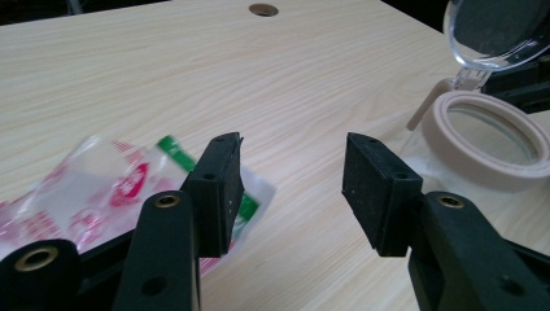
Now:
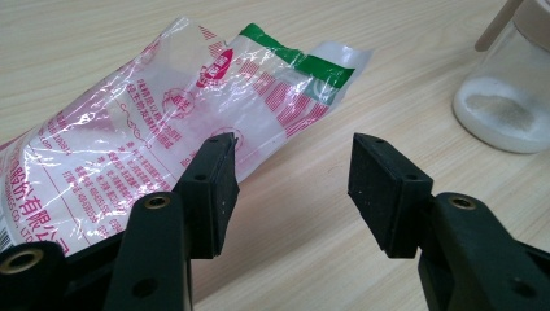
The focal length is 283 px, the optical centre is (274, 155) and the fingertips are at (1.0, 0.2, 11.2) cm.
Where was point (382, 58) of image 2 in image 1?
[317, 131]
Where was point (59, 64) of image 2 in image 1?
out of view
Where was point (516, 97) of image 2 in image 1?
[439, 177]
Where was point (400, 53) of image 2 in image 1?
[336, 124]
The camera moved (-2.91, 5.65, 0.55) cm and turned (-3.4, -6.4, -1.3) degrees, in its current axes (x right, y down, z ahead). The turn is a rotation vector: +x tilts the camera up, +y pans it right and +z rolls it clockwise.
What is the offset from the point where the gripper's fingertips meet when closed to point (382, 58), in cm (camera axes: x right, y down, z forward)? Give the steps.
Same point in image 1: (317, 131)
Lens distortion: small
With the camera's turn undone = (317, 131) rotated by (3.4, 6.4, 1.3) degrees = (351, 115)
Parallax in y = 115 - 58 = 57 px
Pixels from centre = 115 - 155 = -40 px
Depth = (focal length * move down - pixels from centre * move ahead) / parallax = (283 * 5.65 - (-40) * 0.55) / 57 = (1598.95 - (-22)) / 57 = 1620.95 / 57 = 28.4 cm
Right of the camera = (x - centre x) * depth / focal length = (382 - 274) * 28.4 / 283 = 10.8 cm
Down from the camera = (y - centre y) * depth / focal length = (58 - 155) * 28.4 / 283 = -9.7 cm
From the fingertips = (right, down, depth) - fingertips = (10.8, -9.7, 28.4) - (1.0, 0.2, 11.2) = (9.8, -9.9, 17.2) cm
Would closing now pinch that exact spot? no
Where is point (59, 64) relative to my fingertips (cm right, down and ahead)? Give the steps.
Same point in image 1: out of view, so can't triangulate
Estimated depth: about 25.3 cm
Right of the camera: about -19.6 cm
Down from the camera: about -8.3 cm
From the fingertips = (right, down, depth) - fingertips = (-19.6, -8.3, 25.3) - (1.0, 0.2, 11.2) = (-20.6, -8.5, 14.1) cm
Would closing now pinch that exact spot? no
